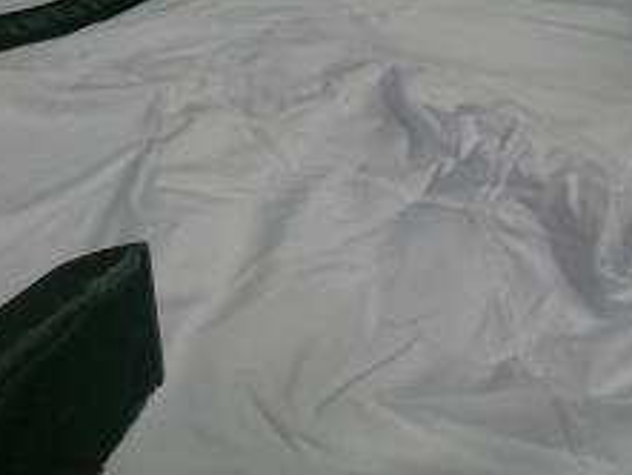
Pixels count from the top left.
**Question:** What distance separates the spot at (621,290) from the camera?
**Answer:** 18.8 cm

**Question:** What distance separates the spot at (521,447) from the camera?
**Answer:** 16.1 cm

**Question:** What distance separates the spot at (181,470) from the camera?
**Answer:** 15.9 cm

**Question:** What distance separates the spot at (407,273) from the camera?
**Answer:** 20.7 cm

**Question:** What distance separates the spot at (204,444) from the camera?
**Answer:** 16.3 cm

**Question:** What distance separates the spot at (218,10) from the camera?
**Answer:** 34.3 cm

